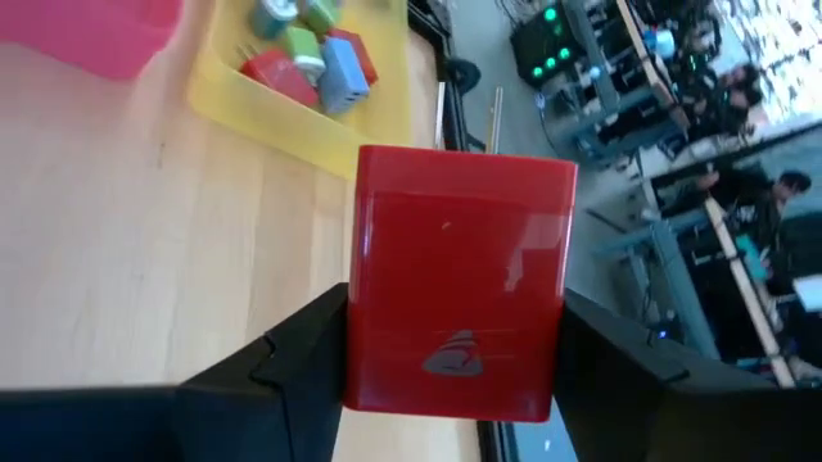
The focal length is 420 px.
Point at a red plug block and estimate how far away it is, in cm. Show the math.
Pixel: (270, 68)
Edge pixels: (253, 58), (314, 90)
Apparent span = sqrt((314 - 253)^2 + (90 - 58)^2) = 69 px
Actual span ≈ 5.6 cm
Depth = focal length * actual span / apparent span = 420 * 5.6 / 69 = 34.1 cm
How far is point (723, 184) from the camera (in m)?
3.431
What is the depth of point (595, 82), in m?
3.134
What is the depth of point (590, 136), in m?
3.390
